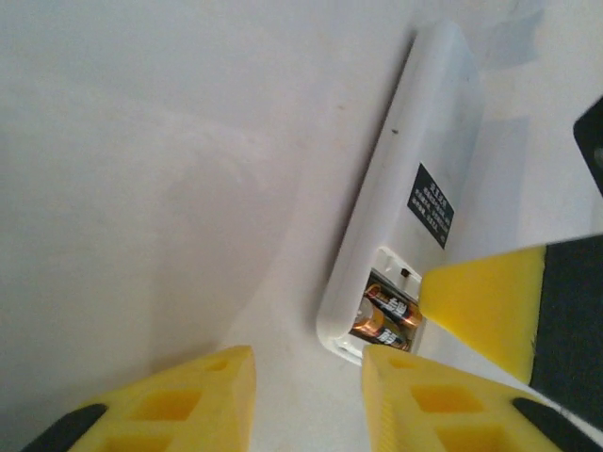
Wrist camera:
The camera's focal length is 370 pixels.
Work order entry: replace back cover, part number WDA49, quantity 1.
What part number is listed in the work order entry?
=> The part number listed is WDA49.
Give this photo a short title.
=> Remote with exposed batteries
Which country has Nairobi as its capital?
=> Nairobi is the capital of Kenya.
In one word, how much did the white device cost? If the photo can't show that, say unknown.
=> Unknown
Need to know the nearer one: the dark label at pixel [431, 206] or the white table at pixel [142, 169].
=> The white table
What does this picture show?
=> A white remote-like device lies on a pale surface with its battery compartment open, and yellow and black gripper parts are around it.
